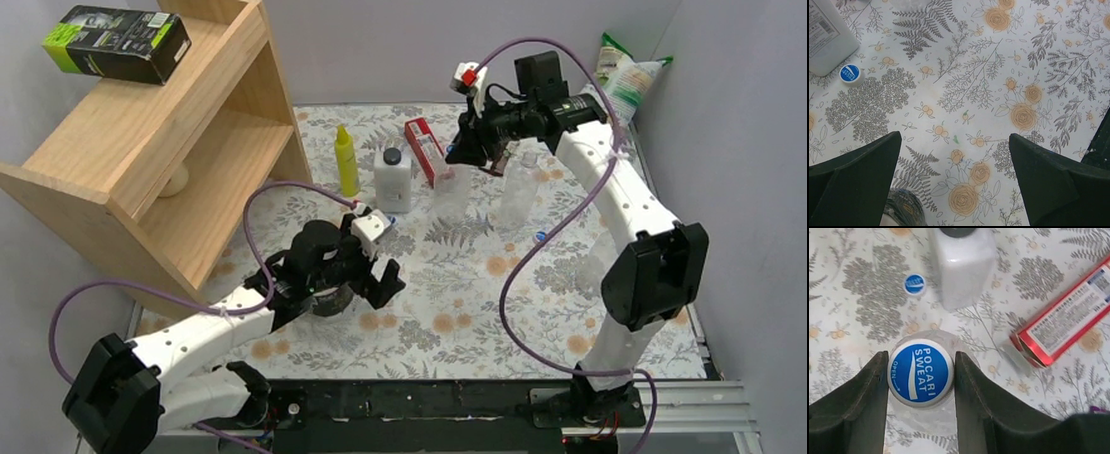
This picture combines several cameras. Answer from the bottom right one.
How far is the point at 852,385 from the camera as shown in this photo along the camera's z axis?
0.099 meters

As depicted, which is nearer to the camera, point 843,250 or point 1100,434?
point 1100,434

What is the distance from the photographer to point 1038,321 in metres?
0.366

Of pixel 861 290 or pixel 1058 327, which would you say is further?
pixel 861 290

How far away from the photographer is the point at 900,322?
398 millimetres

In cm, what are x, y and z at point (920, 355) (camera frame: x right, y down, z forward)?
(-1.6, 0.6, 13.4)

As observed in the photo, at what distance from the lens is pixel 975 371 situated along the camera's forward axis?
11.8cm

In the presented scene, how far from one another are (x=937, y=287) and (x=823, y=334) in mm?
159

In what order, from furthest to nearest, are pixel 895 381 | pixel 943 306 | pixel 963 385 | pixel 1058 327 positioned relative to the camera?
pixel 943 306 > pixel 1058 327 > pixel 895 381 > pixel 963 385

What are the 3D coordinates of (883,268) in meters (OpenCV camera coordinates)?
(-0.100, -0.095, 0.406)

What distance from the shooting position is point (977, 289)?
0.336 metres

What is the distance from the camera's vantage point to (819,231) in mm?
409

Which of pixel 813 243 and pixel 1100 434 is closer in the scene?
pixel 1100 434

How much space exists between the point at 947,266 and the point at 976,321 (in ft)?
0.527

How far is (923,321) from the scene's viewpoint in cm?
39.9

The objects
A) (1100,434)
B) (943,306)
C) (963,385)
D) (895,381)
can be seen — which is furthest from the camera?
(943,306)

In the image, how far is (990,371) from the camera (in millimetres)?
394

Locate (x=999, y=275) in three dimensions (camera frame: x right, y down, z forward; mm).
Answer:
(50, -85, 410)

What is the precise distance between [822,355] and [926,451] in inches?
6.86

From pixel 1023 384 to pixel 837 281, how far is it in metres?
0.271

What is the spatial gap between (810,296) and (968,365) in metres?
0.345

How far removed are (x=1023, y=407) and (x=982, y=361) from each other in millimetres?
309

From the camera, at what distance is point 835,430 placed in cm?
6.0
